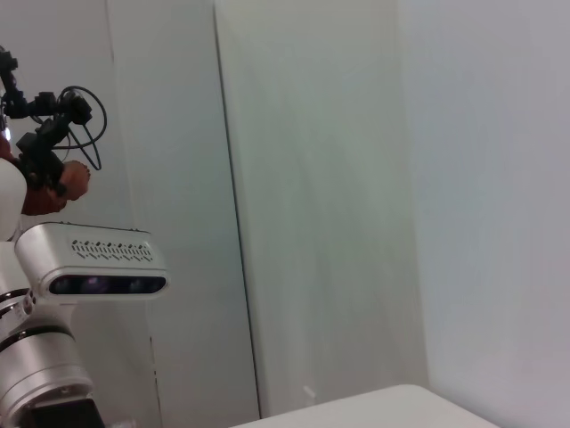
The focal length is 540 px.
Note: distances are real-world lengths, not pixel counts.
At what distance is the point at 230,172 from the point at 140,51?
555 millimetres

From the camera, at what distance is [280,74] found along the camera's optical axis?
5.223ft

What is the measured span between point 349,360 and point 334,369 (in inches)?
4.38

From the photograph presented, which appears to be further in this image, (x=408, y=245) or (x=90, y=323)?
(x=90, y=323)

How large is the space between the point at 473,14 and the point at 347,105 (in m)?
0.635

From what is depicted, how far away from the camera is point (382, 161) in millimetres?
1151

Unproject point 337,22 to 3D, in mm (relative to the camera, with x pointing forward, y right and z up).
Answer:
(1261, 109, 448)

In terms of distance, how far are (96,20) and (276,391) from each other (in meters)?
1.494

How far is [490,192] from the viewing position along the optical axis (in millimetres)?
628

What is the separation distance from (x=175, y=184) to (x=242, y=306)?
0.561 metres

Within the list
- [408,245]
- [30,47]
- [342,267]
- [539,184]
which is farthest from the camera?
[30,47]

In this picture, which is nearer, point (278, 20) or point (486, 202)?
point (486, 202)

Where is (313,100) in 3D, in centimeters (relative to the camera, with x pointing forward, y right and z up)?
(142.1, 5.8, 30.4)

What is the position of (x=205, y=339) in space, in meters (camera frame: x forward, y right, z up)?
(2.154, -0.342, -0.492)

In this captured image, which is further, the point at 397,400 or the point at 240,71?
the point at 240,71

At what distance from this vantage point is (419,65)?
0.735m

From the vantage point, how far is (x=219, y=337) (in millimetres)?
2171

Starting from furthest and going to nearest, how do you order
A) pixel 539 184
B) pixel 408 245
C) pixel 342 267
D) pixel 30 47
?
pixel 30 47 > pixel 342 267 > pixel 408 245 > pixel 539 184

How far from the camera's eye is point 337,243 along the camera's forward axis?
1.387m

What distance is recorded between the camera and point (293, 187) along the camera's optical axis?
160.7 centimetres

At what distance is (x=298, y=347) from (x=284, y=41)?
93.1 centimetres

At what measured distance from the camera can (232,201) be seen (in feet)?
7.080

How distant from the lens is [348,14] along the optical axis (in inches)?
47.85
